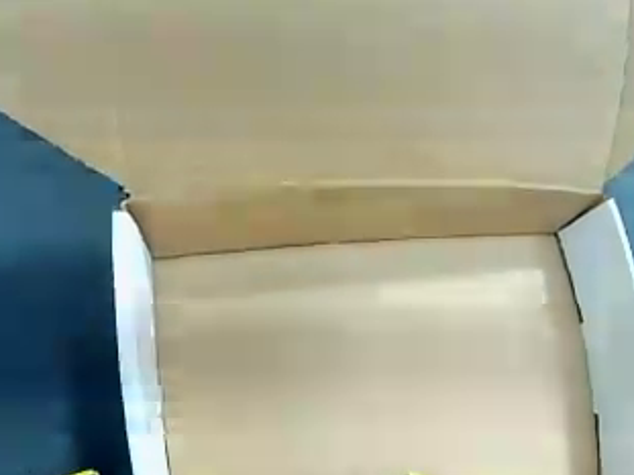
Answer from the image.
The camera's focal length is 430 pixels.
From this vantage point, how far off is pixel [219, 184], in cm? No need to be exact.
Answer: About 12 cm
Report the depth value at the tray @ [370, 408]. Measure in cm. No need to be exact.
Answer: About 14 cm
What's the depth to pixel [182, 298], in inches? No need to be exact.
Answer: About 6 in
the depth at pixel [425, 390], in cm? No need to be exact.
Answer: About 15 cm
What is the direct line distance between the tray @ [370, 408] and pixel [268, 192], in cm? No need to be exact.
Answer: About 8 cm
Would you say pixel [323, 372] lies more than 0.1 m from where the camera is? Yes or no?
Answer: Yes
